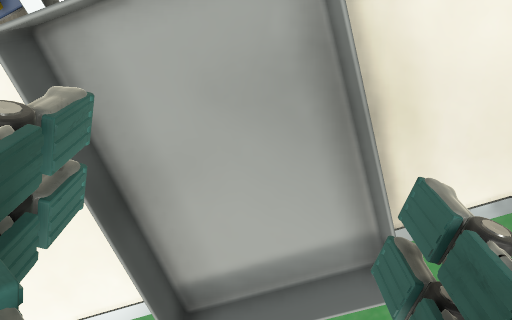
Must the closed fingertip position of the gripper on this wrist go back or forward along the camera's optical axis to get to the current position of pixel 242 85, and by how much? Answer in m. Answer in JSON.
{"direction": "forward", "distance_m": 0.268}

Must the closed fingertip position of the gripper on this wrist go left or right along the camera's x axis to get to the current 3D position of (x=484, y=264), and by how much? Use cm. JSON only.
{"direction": "right", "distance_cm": 6.5}

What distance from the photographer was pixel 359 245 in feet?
1.668

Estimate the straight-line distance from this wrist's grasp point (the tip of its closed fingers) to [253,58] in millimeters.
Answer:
282

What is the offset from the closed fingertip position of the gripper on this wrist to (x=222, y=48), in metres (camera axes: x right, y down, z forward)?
(-0.032, -0.128, 0.252)

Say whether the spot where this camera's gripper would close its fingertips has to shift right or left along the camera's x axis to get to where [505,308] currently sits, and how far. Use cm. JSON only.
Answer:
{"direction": "right", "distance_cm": 6.5}

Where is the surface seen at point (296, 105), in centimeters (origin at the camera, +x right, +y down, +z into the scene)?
(4.5, -6.1, 42.7)

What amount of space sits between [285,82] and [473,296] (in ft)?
1.097

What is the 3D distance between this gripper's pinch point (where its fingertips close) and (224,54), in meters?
0.284

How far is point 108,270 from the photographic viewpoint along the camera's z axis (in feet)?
1.744

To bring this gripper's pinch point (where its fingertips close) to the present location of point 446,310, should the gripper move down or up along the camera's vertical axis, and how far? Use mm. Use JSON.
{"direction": "down", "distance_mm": 36}

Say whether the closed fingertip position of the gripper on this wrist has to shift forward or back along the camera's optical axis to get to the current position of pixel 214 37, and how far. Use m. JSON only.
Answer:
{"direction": "forward", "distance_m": 0.247}

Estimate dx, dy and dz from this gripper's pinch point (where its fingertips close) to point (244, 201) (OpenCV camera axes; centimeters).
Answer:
(-1.1, 4.0, 32.9)

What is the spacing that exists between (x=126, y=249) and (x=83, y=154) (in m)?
0.118

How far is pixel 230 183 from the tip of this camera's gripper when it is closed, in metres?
0.320

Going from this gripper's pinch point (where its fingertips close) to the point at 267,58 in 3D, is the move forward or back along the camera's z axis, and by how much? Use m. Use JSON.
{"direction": "forward", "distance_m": 0.256}

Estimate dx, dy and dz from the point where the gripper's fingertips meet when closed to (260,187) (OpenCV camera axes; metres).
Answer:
(0.009, 0.022, 0.321)

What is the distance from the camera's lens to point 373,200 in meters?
0.471

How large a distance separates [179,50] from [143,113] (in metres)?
0.082

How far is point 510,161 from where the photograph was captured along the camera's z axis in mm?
470
